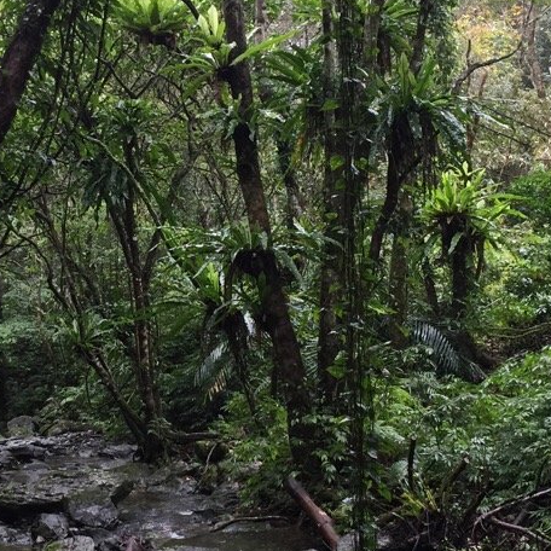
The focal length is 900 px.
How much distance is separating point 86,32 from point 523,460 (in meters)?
5.76

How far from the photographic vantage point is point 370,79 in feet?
9.73

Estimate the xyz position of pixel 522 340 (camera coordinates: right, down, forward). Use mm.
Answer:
(3694, 999, 14202)

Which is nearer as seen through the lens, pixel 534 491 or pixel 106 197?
pixel 534 491

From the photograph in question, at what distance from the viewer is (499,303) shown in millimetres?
14316

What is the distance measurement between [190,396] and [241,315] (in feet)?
15.5

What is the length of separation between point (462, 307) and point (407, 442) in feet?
18.3

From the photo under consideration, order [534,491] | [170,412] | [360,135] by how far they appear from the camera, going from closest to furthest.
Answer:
1. [360,135]
2. [534,491]
3. [170,412]

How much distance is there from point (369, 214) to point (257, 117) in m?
6.95

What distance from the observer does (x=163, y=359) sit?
16621 millimetres

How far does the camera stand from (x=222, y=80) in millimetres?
10445

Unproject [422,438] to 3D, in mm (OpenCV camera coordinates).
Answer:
(1370, 1545, 8692)

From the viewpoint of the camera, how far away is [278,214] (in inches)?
703

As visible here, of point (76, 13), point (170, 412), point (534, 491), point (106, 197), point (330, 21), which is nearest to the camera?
point (76, 13)

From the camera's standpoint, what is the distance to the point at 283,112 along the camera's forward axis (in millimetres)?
10779

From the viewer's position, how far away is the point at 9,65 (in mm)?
4812

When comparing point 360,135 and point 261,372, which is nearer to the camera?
point 360,135

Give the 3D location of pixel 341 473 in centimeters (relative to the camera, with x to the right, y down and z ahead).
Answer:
(23, 70, 321)

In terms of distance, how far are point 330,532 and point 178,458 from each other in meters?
5.81

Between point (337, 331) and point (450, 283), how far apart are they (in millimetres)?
12475

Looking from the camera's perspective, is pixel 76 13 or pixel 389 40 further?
pixel 389 40

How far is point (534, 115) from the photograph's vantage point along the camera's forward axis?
24017mm

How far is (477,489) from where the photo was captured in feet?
27.5
